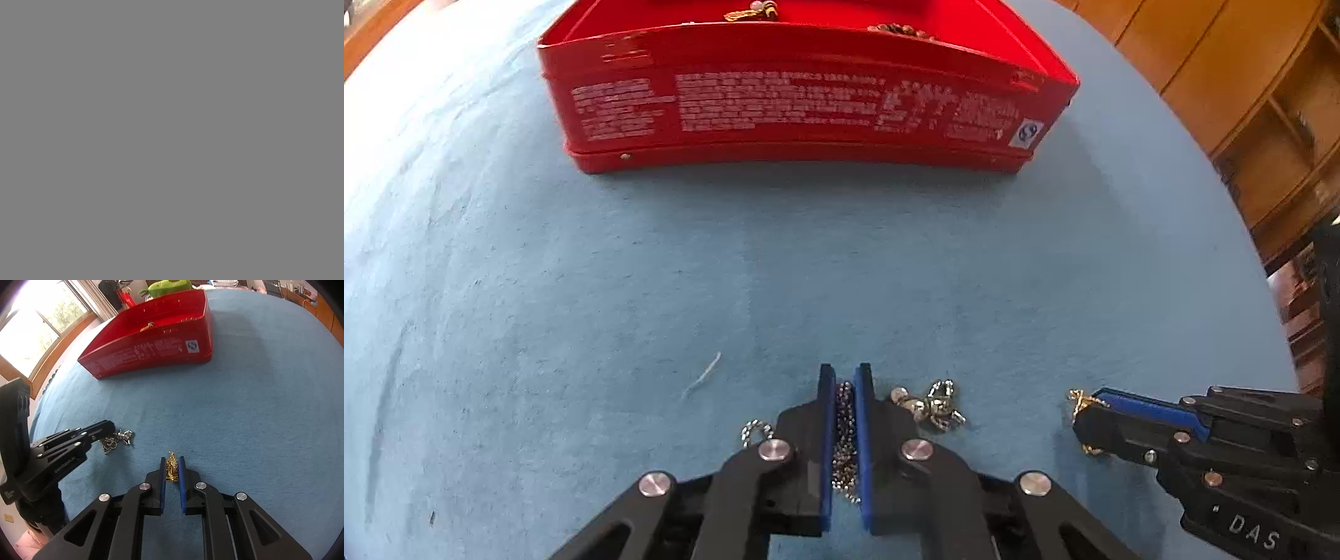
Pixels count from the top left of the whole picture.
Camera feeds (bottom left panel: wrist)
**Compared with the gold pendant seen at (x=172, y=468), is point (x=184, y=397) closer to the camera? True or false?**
False.

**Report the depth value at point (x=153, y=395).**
Roughly 0.174 meters from the viewpoint.

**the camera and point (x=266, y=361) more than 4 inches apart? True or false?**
True.

